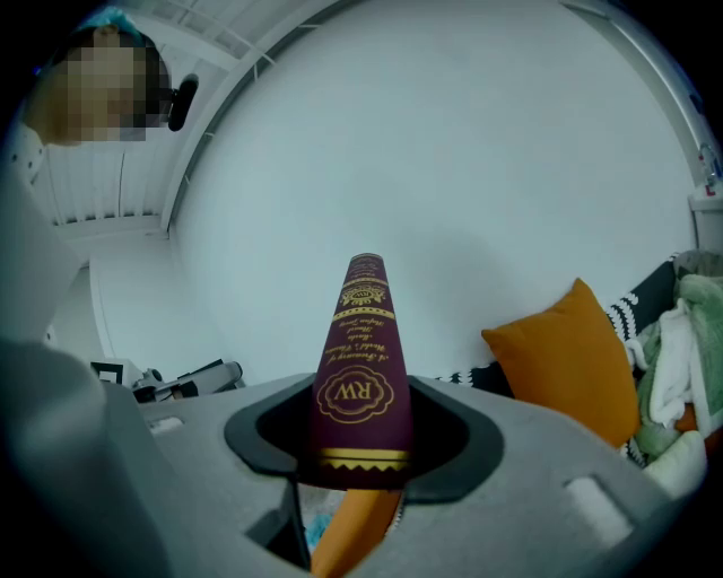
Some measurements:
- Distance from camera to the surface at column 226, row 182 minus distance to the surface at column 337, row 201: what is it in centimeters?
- Looks like 20.9 centimetres.
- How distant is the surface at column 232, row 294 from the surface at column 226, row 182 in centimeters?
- 66.8 centimetres or so.
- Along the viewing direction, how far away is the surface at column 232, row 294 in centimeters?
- 85.3 centimetres.
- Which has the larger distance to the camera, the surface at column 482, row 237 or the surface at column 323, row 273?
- The surface at column 323, row 273, I'd say.
